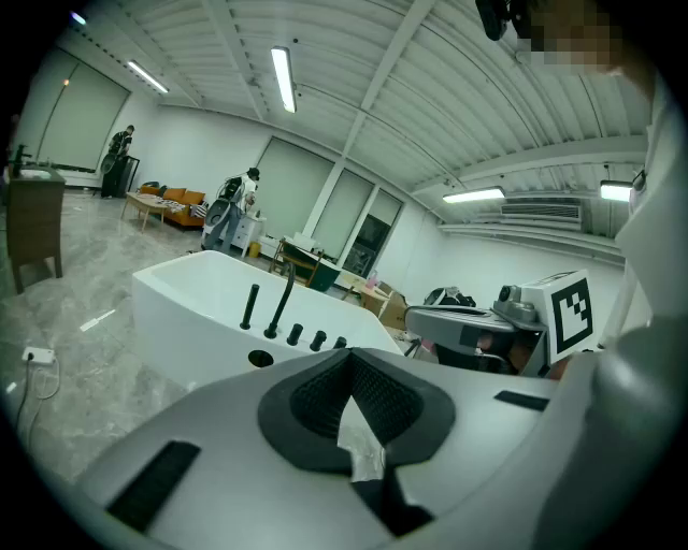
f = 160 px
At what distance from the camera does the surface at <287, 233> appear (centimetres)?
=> 344.8 centimetres
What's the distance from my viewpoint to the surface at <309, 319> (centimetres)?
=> 129.4 centimetres
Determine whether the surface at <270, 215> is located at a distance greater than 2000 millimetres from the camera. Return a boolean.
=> True
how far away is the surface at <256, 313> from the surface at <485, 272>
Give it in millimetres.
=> 3858 millimetres
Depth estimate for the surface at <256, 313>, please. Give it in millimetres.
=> 1167 millimetres
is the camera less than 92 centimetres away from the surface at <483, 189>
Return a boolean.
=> False
